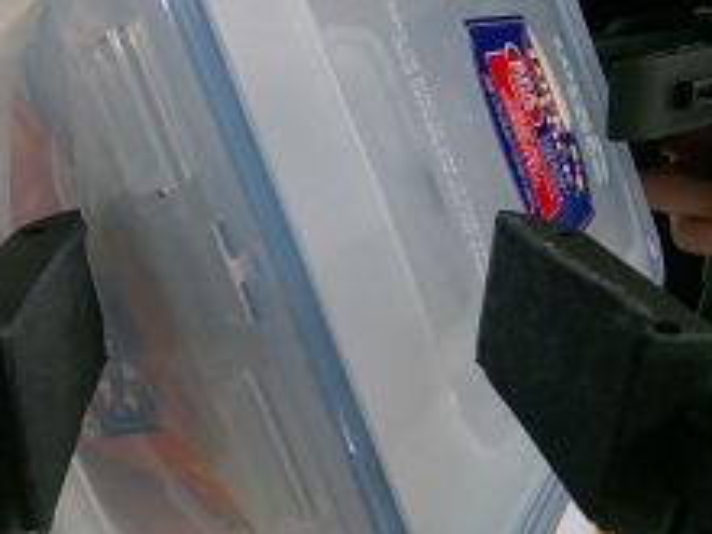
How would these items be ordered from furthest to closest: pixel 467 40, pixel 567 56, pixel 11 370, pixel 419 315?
pixel 567 56 > pixel 467 40 > pixel 419 315 > pixel 11 370

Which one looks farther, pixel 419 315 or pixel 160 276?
pixel 419 315

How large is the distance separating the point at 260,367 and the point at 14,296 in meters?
0.030

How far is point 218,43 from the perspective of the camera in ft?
0.269

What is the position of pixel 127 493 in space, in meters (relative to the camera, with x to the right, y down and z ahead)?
(-0.041, 0.041, 0.121)

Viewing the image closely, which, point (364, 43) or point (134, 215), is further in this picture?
point (364, 43)

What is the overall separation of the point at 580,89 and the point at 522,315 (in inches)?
5.98

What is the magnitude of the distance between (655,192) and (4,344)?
11.06 inches

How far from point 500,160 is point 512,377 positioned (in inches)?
3.65

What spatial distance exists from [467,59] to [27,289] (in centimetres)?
13.6

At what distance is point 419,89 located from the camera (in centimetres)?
15.9

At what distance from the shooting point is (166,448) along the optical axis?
102 mm

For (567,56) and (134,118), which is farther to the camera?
(567,56)

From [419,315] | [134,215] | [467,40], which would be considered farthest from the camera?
[467,40]

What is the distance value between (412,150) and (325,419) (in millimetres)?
80

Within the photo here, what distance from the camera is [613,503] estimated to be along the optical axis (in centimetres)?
8.2

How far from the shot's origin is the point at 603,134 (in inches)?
9.18

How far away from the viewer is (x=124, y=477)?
0.115m

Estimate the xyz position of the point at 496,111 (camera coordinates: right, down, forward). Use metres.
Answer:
(0.034, -0.039, 0.186)

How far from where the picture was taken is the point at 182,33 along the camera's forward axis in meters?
0.079

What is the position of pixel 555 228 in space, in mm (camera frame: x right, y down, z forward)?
(26, -5, 101)

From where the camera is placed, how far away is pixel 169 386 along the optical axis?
0.313 feet

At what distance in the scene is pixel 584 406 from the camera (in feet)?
0.279
